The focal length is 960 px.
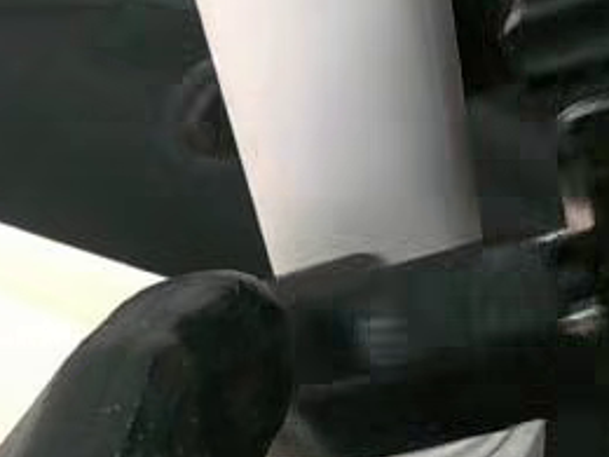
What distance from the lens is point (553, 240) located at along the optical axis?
0.397 feet

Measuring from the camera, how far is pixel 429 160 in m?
0.153

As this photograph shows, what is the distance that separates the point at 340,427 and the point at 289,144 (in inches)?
1.93

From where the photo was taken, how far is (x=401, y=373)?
0.385ft

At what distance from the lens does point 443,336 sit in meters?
0.117

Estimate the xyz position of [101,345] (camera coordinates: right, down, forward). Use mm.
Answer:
(-17, 10, 80)

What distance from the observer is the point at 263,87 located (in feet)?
0.485

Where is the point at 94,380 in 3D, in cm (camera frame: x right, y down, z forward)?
(-1.6, 1.1, 7.3)

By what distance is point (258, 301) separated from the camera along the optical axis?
0.098 metres

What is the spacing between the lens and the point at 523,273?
0.118 metres

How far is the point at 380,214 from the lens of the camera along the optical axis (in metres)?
0.155

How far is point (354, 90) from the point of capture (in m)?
0.143

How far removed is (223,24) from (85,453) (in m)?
0.093

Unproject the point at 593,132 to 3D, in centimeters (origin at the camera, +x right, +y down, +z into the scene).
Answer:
(3.5, -1.2, 11.4)
